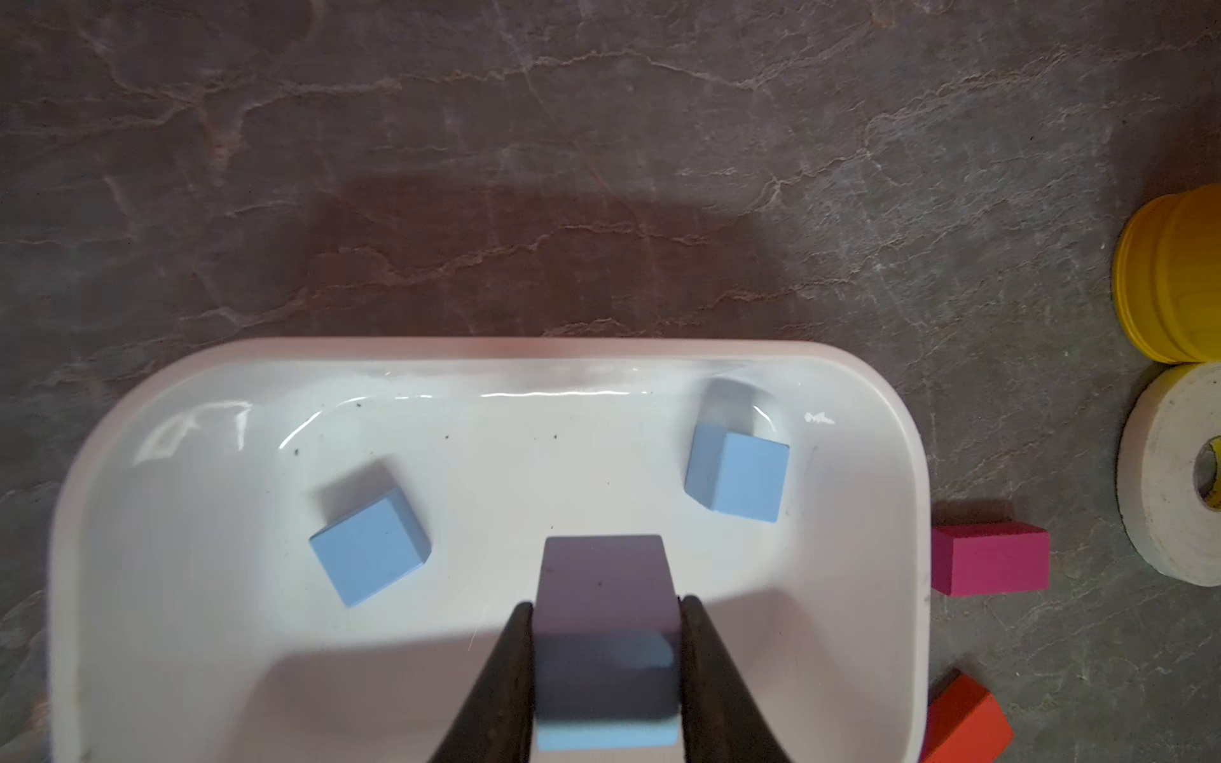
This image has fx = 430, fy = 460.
From the viewpoint of this photo, the blue cube at <739, 465> is 0.17m away.
Side to side, the width of the blue cube at <739, 465> is about 0.04m.
The distance between the lens and the wood block at <994, 557> is 0.21m.
